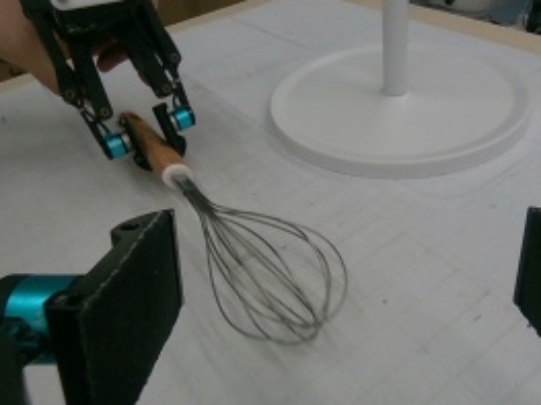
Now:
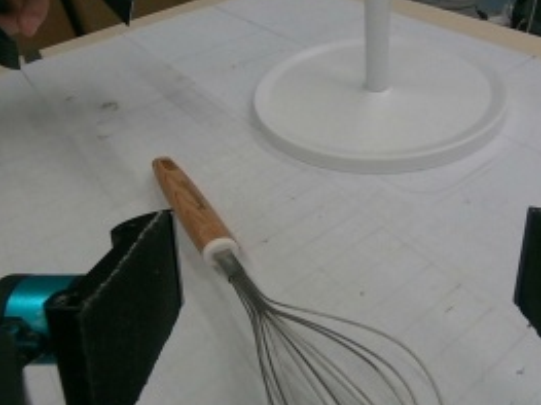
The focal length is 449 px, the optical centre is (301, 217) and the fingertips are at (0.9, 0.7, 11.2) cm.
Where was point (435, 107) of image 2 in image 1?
[456, 111]
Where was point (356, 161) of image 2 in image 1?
[376, 165]
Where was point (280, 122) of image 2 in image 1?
[297, 127]
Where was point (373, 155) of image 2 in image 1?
[393, 159]
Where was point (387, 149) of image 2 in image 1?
[408, 153]
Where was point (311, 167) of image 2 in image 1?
[330, 173]
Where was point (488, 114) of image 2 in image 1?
[511, 117]
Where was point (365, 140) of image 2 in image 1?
[384, 145]
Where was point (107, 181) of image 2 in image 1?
[122, 189]
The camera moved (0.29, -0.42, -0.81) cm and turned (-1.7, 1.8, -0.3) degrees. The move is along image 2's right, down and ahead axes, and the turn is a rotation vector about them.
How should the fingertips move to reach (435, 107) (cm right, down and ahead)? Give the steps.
Match in image 1: (456, 111)
Lens distortion: small
With the camera's turn undone = (456, 111) rotated by (1.7, -1.8, 0.3) degrees = (442, 99)
Parallax in y = 99 − 107 = -8 px, too small to triangulate
Depth by eye ≈ 34.5 cm
Right of the camera = (x − centre x) × depth / focal length = (435 − 301) × 34.5 / 449 = 10.3 cm
Down from the camera = (y − centre y) × depth / focal length = (107 − 217) × 34.5 / 449 = -8.5 cm
From the fingertips = (right, down, depth) − fingertips = (10.3, -8.5, 34.5) − (0.9, 0.7, 11.2) = (9.4, -9.2, 23.3) cm
Is that point where the fingertips would close? no
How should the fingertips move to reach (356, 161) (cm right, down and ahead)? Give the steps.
Match in image 1: (376, 165)
Lens distortion: small
With the camera's turn undone = (376, 165) rotated by (1.7, -1.8, 0.3) degrees = (362, 152)
Parallax in y = 152 − 161 = -9 px, too small to triangulate
Depth by eye ≈ 30.5 cm
Right of the camera = (x − centre x) × depth / focal length = (356 − 301) × 30.5 / 449 = 3.7 cm
Down from the camera = (y − centre y) × depth / focal length = (161 − 217) × 30.5 / 449 = -3.8 cm
From the fingertips = (right, down, depth) − fingertips = (3.7, -3.8, 30.5) − (0.9, 0.7, 11.2) = (2.8, -4.5, 19.3) cm
Is that point where the fingertips would close? no
